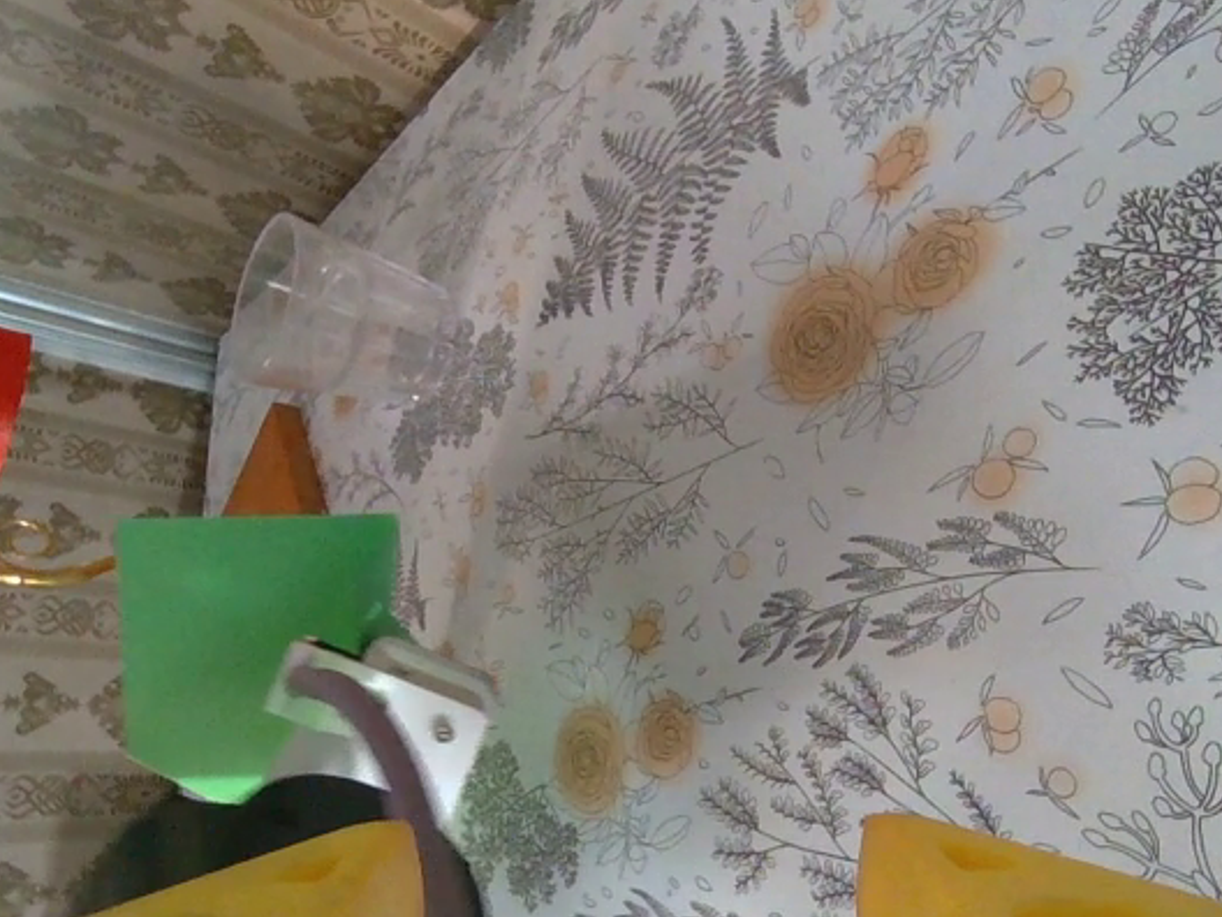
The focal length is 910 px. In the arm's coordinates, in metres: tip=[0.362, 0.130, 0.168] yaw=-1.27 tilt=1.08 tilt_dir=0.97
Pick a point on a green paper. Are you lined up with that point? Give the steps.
Green paper: at (218, 593)
Where the gripper would land, going straight down: (1188, 828)
Error right in the picture ≈ -0.178 m
Error up in the picture ≈ 0.065 m
Picture right, in the arm's axes = (cos(yaw), sin(yaw)) = (cos(-1.27), sin(-1.27)) = (0.296, -0.955)
Picture up, in the arm's axes = (-sin(yaw), cos(yaw)) = (0.955, 0.296)
Move = error right × picture right + error up × picture up = -0.178 × (0.296, -0.955) + 0.065 × (0.955, 0.296) = (0.009, 0.189) m
Target = tip + move = (0.362, 0.130) + (0.009, 0.189) = (0.371, 0.319) m
Distance to move = √(0.009² + 0.189²) = 0.189 m
Lined up (within 0.02 m)? 0.189 ≥ 0.02, so no
